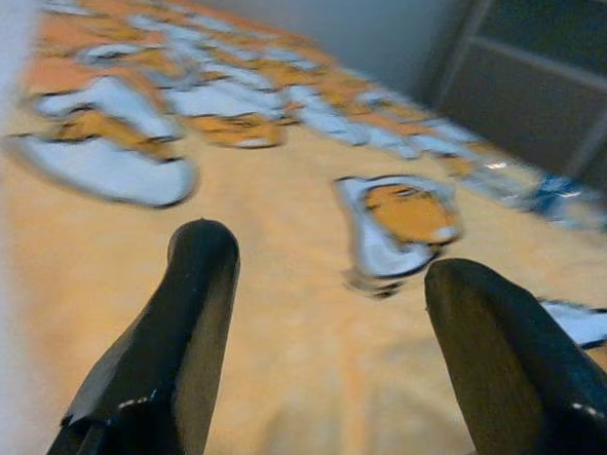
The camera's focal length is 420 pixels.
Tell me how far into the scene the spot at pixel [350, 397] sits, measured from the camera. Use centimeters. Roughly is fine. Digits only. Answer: 22
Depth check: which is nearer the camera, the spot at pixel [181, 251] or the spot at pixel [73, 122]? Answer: spot at pixel [181, 251]
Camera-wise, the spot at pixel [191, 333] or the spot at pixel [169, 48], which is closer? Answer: spot at pixel [191, 333]
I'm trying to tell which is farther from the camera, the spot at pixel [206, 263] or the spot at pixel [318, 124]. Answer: spot at pixel [318, 124]
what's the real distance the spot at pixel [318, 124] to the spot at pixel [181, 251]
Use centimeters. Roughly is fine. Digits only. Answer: 51
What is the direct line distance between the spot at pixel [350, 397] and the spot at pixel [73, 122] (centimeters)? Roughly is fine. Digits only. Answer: 31
